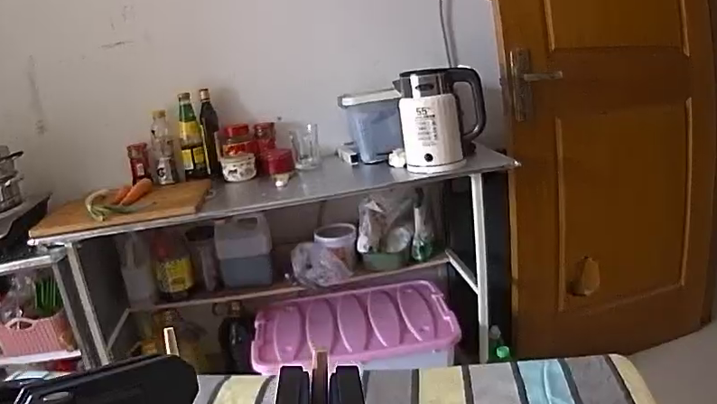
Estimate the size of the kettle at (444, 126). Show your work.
True size ~ 24.0 cm
Edge pixels: (435, 67), (451, 168)
Size in the image = sqrt((451 - 435)**2 + (168 - 67)**2) = 102 px
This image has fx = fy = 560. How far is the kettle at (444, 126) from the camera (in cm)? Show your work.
Depth = focal length * true size / size in the image = 560 * 24.0 / 102 = 131.8 cm
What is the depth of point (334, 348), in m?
1.39
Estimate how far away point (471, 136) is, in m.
1.27
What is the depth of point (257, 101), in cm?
162.6
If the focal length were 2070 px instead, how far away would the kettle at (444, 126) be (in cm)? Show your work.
Depth = focal length * true size / size in the image = 2070 * 24.0 / 102 = 487.1 cm
